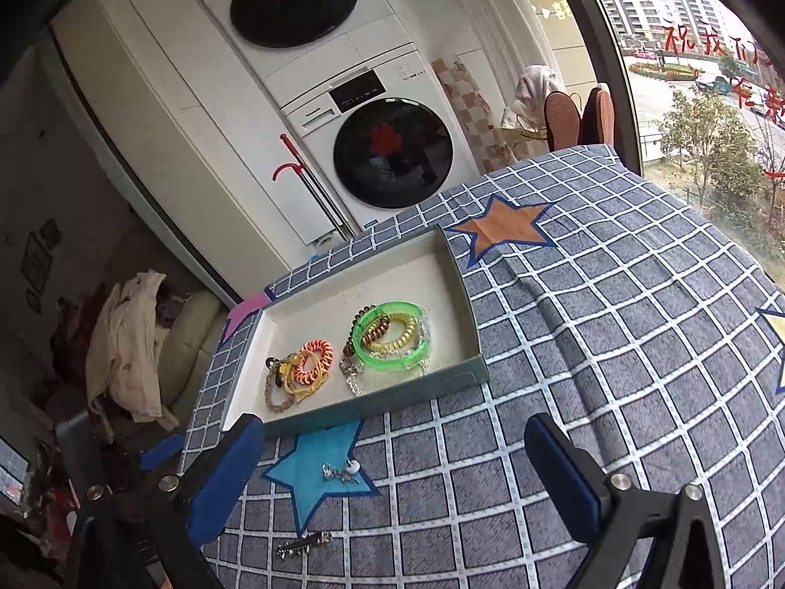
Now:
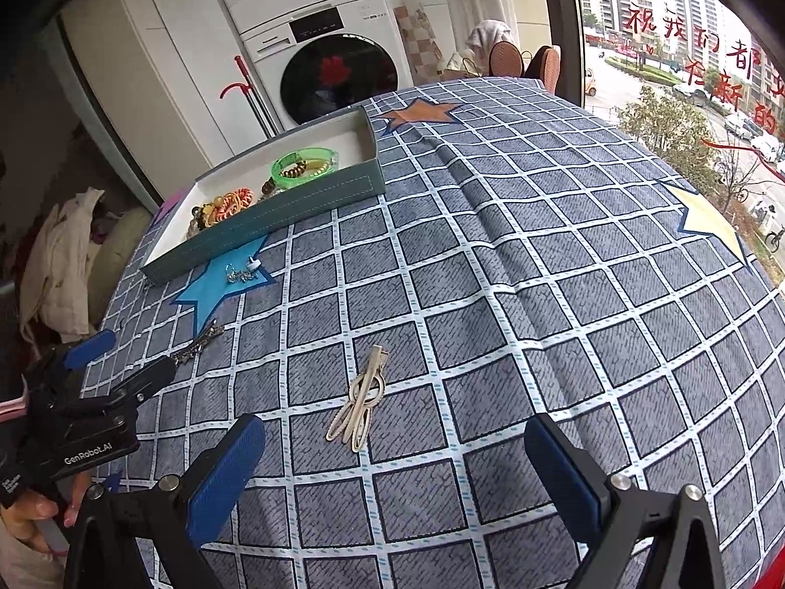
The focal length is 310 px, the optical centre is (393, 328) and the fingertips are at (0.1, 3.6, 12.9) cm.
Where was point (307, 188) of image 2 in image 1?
[403, 387]
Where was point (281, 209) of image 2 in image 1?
[374, 404]
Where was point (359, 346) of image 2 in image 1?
[473, 583]
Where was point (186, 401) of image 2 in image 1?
out of view
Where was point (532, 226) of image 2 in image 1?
[645, 439]
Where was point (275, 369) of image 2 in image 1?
out of view
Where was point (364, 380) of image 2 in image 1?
out of view
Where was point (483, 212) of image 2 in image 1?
[598, 423]
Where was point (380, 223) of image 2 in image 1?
[488, 433]
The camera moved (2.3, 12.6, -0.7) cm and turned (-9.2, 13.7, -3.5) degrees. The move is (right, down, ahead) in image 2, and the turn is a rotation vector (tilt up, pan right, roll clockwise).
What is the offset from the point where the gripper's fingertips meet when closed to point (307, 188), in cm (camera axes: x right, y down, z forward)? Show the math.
In image 1: (403, 387)
Lens distortion: too large to triangulate
Estimated depth ≈ 23.7 cm
Right of the camera ≈ -7.3 cm
Down from the camera ≈ -11.9 cm
Offset = (right, down, depth) - fingertips = (-7.3, -11.9, 23.7) - (0.1, 3.6, 12.9) = (-7.4, -15.5, 10.8) cm
If I closed now, would that point be between the fingertips? no
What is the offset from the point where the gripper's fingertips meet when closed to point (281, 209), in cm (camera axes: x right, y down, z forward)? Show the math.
In image 1: (374, 404)
Lens distortion: too large to triangulate
Estimated depth ≈ 24.9 cm
Right of the camera ≈ -10.0 cm
Down from the camera ≈ -10.6 cm
Offset = (right, down, depth) - fingertips = (-10.0, -10.6, 24.9) - (0.1, 3.6, 12.9) = (-10.1, -14.2, 12.0) cm
If I closed now, would that point be between the fingertips? no
